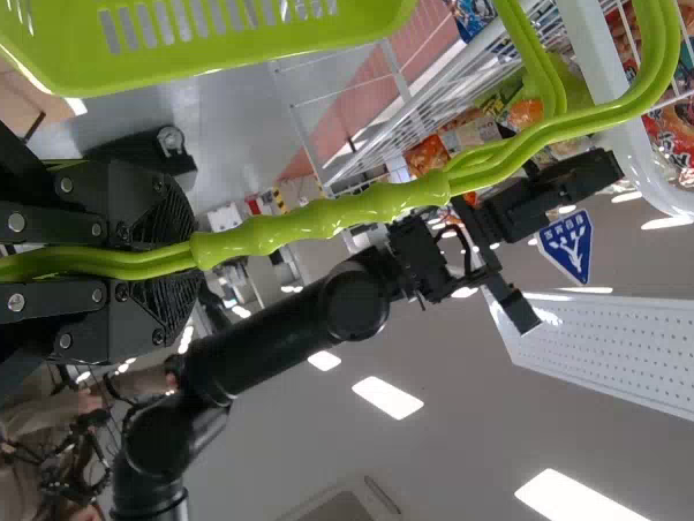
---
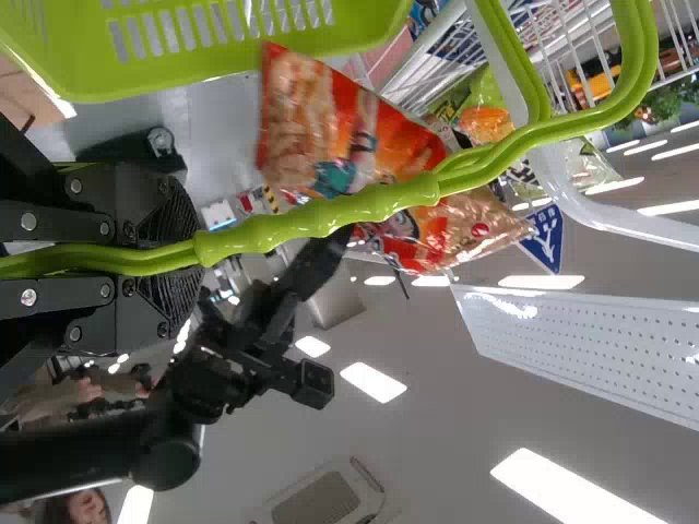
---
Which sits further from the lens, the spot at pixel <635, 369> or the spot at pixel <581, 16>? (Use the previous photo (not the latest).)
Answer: spot at pixel <635, 369>
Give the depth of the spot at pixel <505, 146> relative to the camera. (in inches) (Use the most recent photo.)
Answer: 6.0
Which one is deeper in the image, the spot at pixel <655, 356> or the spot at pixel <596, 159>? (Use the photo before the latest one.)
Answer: spot at pixel <655, 356>
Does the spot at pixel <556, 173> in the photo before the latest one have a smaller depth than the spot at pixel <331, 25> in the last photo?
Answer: No.
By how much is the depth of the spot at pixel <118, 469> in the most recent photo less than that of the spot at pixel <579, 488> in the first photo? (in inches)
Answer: 69.5
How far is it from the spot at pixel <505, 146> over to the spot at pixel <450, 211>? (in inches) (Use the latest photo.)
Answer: 9.6
